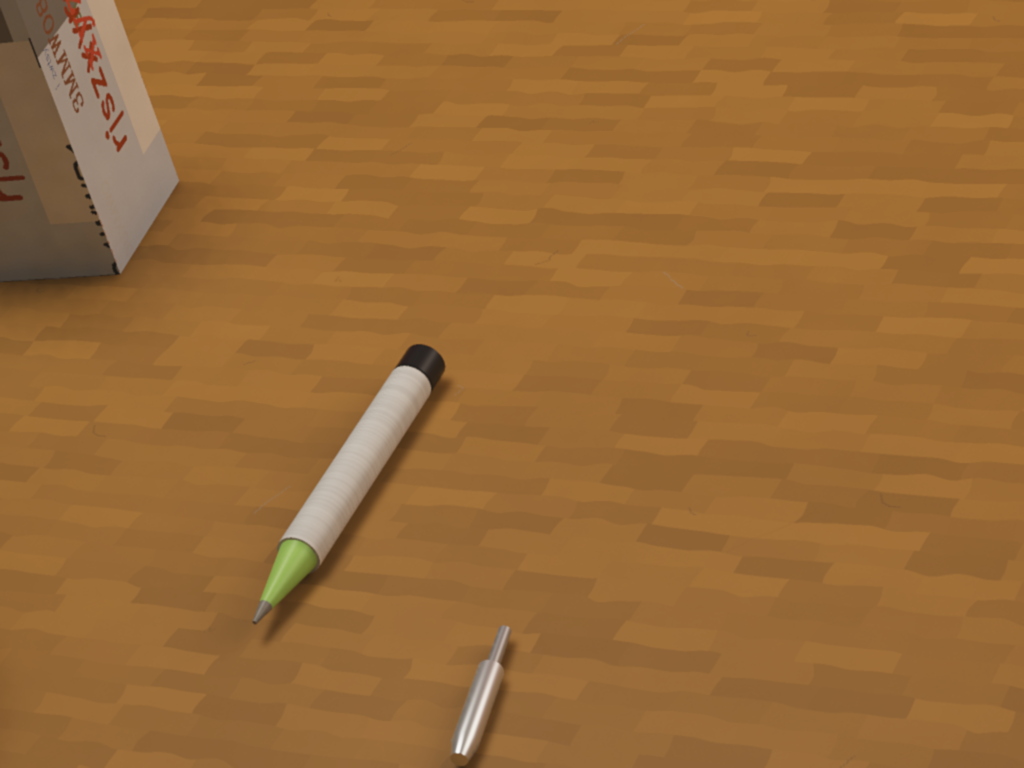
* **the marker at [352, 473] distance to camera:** 98 cm
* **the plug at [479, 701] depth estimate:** 88 cm
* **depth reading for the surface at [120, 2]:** 134 cm
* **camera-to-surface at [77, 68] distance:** 112 cm
